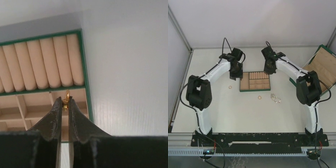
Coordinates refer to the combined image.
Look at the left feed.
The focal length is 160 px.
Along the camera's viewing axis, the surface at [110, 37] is 19.1 cm out.
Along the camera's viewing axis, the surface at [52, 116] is 9.6 cm out.
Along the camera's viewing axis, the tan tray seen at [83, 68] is 18.7 cm out.
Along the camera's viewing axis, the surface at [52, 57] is 18.6 cm out.
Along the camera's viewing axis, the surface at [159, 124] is 23.5 cm out.
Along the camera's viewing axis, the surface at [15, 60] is 18.9 cm out.
